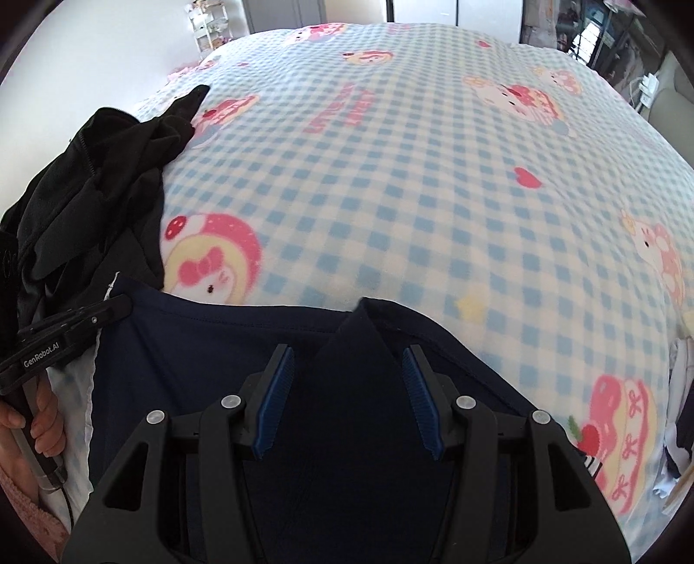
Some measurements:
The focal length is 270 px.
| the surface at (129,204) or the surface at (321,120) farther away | surface at (321,120) |
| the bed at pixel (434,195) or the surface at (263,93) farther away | surface at (263,93) |
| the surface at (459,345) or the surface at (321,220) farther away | surface at (321,220) |
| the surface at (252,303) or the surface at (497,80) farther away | surface at (497,80) |
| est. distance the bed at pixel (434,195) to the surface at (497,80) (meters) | 0.44 |
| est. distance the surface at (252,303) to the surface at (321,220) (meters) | 0.08 |
